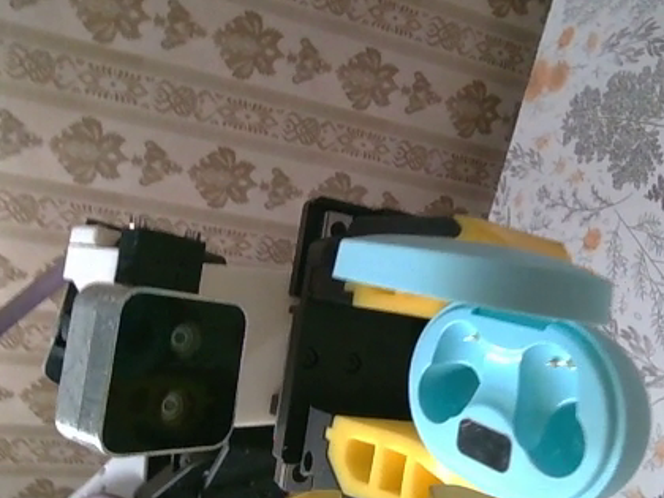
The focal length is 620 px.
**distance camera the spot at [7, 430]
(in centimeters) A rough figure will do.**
71 centimeters

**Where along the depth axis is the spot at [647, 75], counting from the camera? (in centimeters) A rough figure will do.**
50 centimeters

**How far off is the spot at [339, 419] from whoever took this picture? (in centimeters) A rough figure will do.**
17 centimeters

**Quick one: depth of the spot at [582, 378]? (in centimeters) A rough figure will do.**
11 centimeters

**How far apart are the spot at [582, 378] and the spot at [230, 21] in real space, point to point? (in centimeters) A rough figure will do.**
62 centimeters

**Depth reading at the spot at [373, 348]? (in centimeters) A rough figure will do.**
20 centimeters

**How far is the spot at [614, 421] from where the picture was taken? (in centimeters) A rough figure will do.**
11 centimeters

